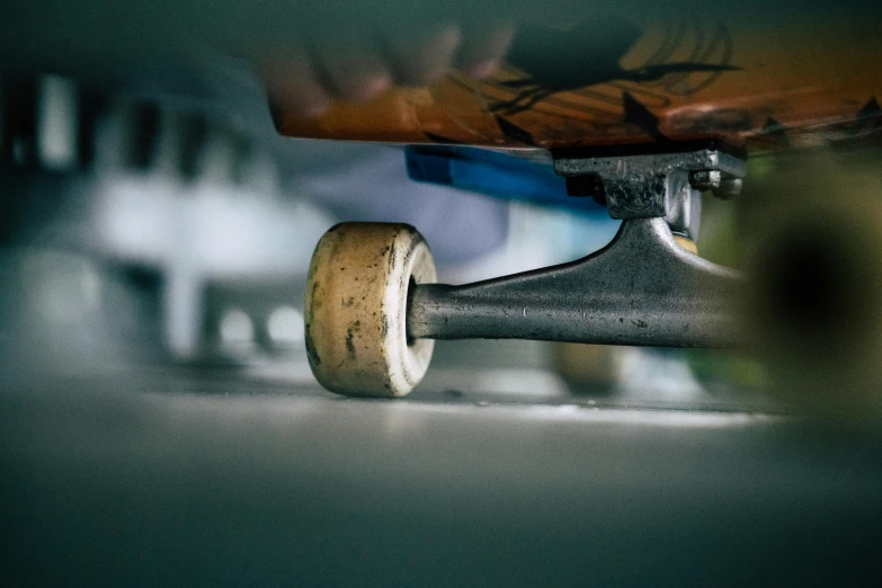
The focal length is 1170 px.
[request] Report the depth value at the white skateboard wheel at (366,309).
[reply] Looks like 13.9 in.
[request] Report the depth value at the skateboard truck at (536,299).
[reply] Looks like 13.8 in.
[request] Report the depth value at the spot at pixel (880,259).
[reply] Looks like 12.8 in.
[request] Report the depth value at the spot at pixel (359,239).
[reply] Looks like 14.3 in.
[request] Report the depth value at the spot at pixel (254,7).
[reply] Looks like 11.3 in.
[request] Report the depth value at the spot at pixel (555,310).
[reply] Looks like 13.6 in.
